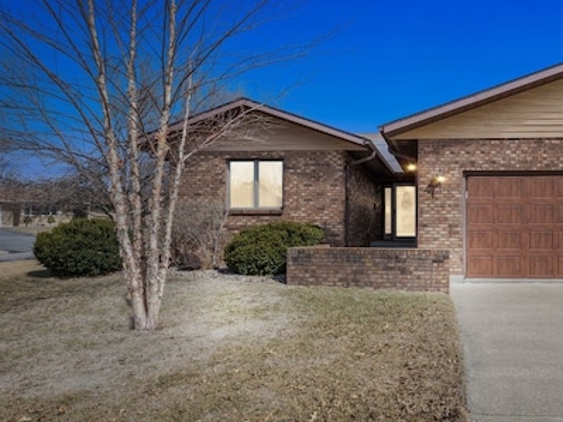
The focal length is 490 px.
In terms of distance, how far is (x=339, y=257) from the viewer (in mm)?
9266

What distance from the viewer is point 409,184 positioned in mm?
20088

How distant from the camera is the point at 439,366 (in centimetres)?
451

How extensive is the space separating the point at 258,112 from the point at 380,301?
6.95 meters

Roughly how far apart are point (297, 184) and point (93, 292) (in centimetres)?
558

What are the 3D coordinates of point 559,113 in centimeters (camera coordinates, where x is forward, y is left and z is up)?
(978, -595, 209)

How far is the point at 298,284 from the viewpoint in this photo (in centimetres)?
940

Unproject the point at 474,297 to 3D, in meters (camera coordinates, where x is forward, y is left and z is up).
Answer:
(8.42, -3.45, -1.54)

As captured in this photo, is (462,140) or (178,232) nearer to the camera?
(462,140)

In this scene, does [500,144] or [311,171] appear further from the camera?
[311,171]

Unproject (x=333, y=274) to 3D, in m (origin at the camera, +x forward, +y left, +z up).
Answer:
(9.26, -1.00, -1.20)

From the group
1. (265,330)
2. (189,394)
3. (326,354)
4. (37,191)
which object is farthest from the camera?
(37,191)

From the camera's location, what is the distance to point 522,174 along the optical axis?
33.0 ft

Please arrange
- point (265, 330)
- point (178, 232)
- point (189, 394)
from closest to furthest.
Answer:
1. point (189, 394)
2. point (265, 330)
3. point (178, 232)

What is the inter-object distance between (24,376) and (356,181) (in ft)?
35.3

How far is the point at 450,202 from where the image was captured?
404 inches

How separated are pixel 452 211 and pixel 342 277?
3024 millimetres

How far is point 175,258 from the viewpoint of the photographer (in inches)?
503

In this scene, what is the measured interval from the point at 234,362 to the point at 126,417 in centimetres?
133

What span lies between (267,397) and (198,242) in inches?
346

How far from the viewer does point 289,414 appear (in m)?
3.61

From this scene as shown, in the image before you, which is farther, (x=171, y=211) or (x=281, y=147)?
(x=281, y=147)

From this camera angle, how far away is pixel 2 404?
165 inches
